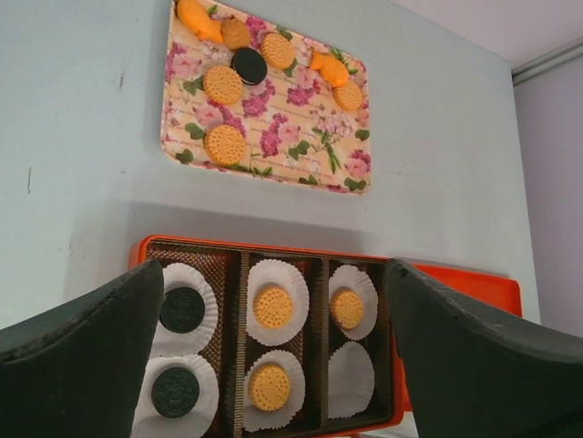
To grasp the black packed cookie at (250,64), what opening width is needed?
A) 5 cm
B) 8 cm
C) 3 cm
A
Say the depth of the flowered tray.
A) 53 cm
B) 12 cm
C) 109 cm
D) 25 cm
A
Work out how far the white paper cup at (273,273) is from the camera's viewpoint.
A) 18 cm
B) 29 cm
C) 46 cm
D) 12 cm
C
